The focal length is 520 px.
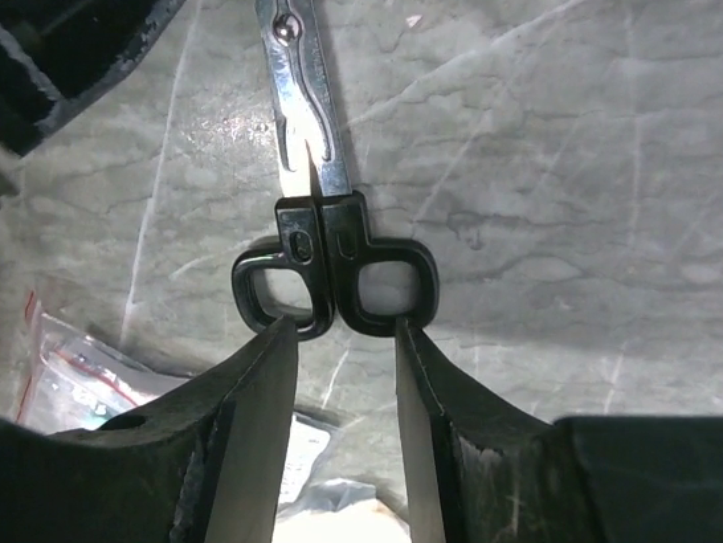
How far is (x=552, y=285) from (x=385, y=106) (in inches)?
2.74

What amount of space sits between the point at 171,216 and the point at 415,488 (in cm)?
11.0

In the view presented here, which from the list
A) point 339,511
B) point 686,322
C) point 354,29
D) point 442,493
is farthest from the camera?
point 339,511

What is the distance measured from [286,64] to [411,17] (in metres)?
0.033

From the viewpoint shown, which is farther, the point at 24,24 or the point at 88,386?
the point at 88,386

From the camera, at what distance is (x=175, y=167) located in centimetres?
15.2

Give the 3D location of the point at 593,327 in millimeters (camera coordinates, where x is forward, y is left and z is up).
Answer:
(155, -69, -17)

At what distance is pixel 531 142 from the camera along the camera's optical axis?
0.131m

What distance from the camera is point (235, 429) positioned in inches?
3.22

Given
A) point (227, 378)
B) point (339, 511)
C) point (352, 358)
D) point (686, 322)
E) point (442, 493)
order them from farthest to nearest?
point (339, 511) → point (352, 358) → point (686, 322) → point (227, 378) → point (442, 493)

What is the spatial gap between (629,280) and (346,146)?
3.43 inches

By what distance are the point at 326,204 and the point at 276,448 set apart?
65 millimetres

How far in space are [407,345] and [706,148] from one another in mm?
87

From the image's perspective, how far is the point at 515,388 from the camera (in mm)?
171

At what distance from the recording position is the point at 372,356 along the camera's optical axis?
175 millimetres

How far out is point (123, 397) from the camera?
181mm

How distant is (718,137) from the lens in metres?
0.122

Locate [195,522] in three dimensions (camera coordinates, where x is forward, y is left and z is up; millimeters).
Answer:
(65, 21, -31)

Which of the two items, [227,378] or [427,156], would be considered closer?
[227,378]

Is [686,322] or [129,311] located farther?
[129,311]

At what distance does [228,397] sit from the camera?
0.288 ft

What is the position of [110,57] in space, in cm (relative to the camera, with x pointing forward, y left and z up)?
(7.4, 3.6, 3.1)

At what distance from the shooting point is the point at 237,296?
16.7 cm
